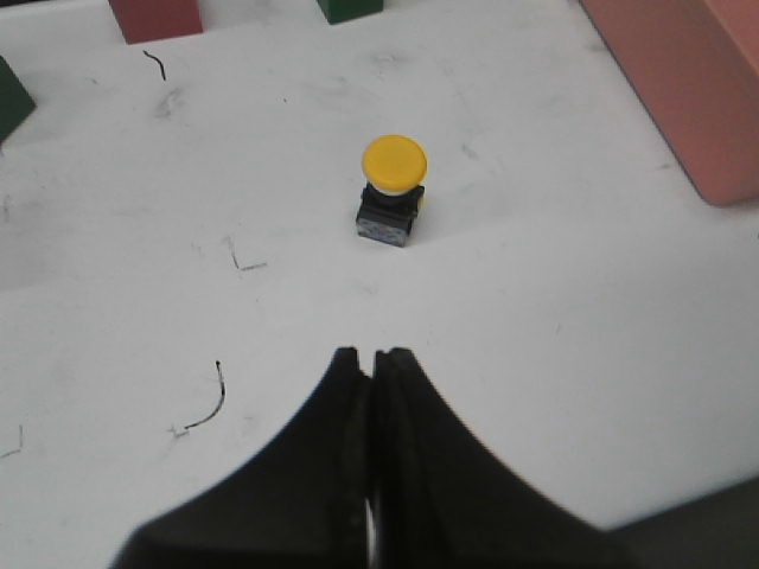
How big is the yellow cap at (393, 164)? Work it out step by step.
Real span ≈ 3.6 cm
Edges: (363, 164), (426, 164)
Span in the image = 426 - 363 = 63 px
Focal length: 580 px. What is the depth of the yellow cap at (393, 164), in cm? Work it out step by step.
Depth = focal length × real span / span in the image = 580 × 3.6 / 63 = 33.1 cm
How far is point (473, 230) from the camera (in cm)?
40.5
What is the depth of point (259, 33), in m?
0.47
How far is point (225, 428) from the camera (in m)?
0.34
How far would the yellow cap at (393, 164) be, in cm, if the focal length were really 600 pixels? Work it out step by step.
Depth = focal length × real span / span in the image = 600 × 3.6 / 63 = 34.3 cm
